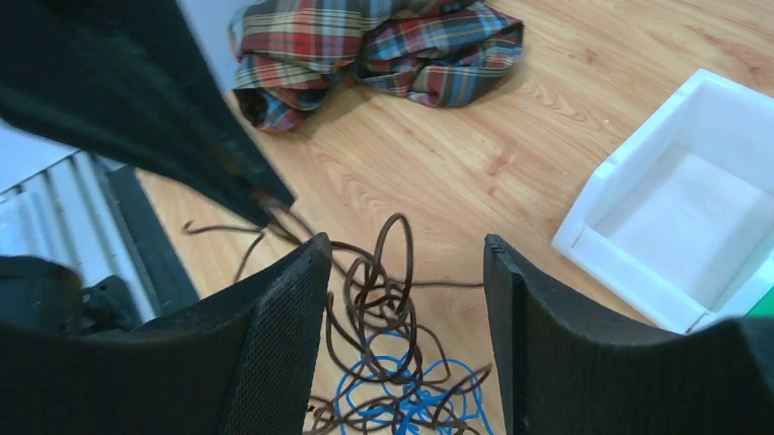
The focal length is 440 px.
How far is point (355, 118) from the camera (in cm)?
48.1
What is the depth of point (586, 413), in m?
0.06
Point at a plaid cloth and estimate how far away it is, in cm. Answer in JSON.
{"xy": [374, 14], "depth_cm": 43.4}
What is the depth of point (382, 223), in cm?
39.8
